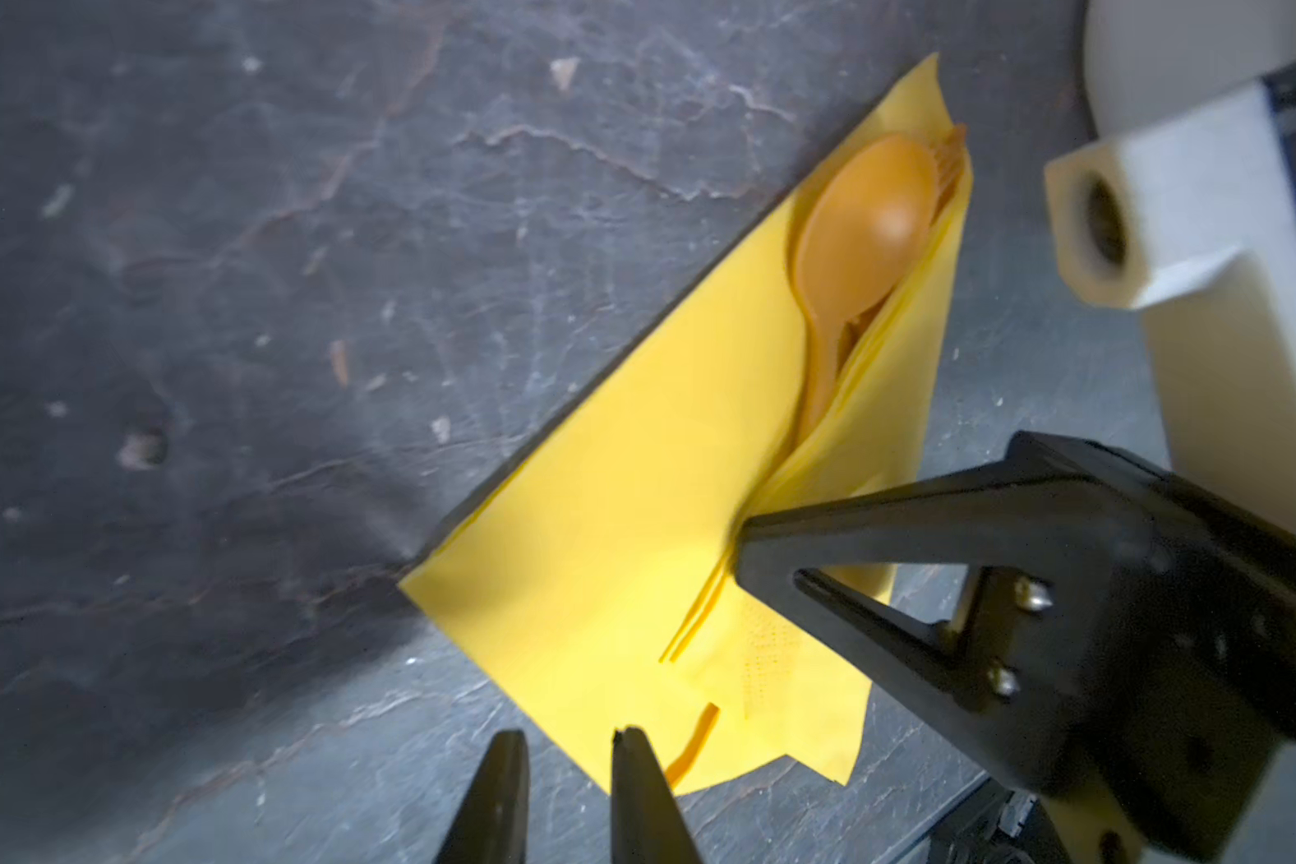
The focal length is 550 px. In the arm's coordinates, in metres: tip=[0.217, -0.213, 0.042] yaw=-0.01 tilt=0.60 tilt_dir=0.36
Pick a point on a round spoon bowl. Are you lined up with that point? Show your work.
Round spoon bowl: pixel (869, 219)
Spot straight below the gripper: (479, 660)
Offset right in the picture ≈ 0.107 m
Offset up in the picture ≈ 0.091 m
Picture right, in the arm's axes = (cos(yaw), sin(yaw)) = (cos(-0.01), sin(-0.01)) = (1.000, -0.010)
Picture up, in the arm's axes = (-sin(yaw), cos(yaw)) = (0.010, 1.000)
Move = offset right × picture right + offset up × picture up = 0.107 × (1.000, -0.010) + 0.091 × (0.010, 1.000) = (0.108, 0.090) m
New position = tip + move = (0.217, -0.213) + (0.108, 0.090) = (0.325, -0.123) m
Length of the move = √(0.108² + 0.090²) = 0.141 m
Lined up (within 0.02 m)? 0.141 ≥ 0.02, so no
